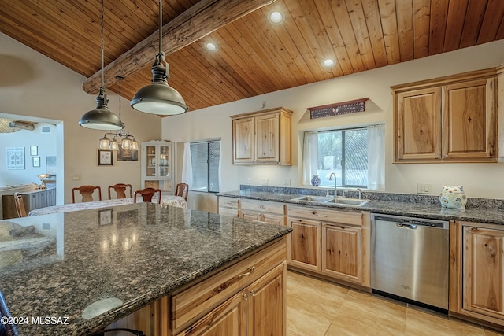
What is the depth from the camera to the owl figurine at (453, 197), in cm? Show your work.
Edge pixels: (439, 198), (467, 197)
Physical size parallel to the image plane ≈ 28.6 cm
Apparent size = √((467 − 439)² + (198 − 197)²) = 28 px
Focal length ≈ 220 px
Depth = focal length × physical size / apparent size = 220 × 28.6 / 28 = 224.7 cm
